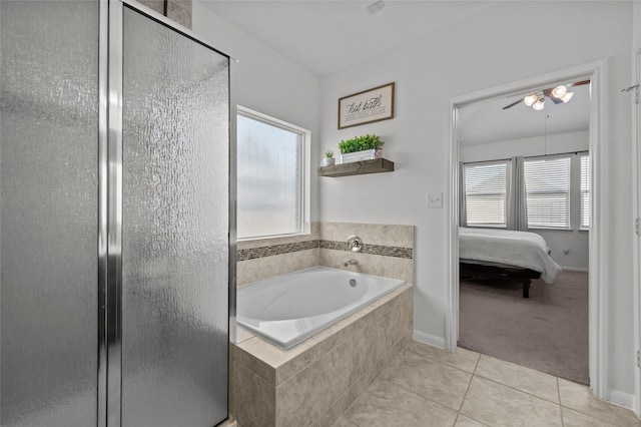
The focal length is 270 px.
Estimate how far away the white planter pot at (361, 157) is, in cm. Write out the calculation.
Opposite edges: (340, 159), (376, 153)
Actual size ≈ 33.0 cm
Size in pixels = √((376 - 340)² + (159 - 153)²) = 36 px
Depth = focal length · actual size / size in pixels = 270 · 33.0 / 36 = 247.5 cm
